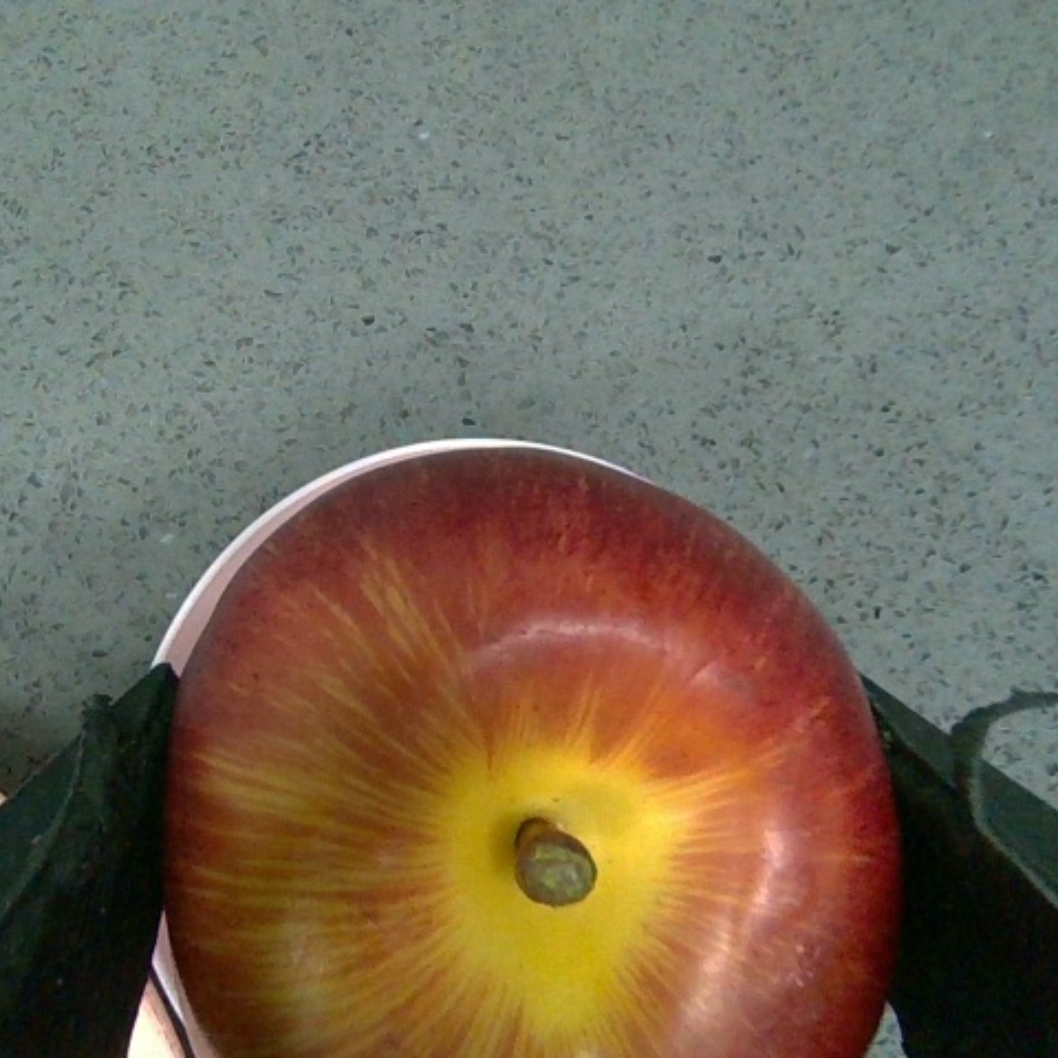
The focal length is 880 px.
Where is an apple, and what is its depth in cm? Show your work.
Position in the image: (532, 783)
Edges: (170, 752), (880, 752)
Apparent size = 880 - 170 = 710 px
Real size: about 6.4 cm
Distance = focal length * real size / apparent size = 880 * 6.4 / 710 = 7.9 cm
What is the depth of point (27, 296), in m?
0.214
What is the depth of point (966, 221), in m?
0.245
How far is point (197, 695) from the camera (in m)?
0.080
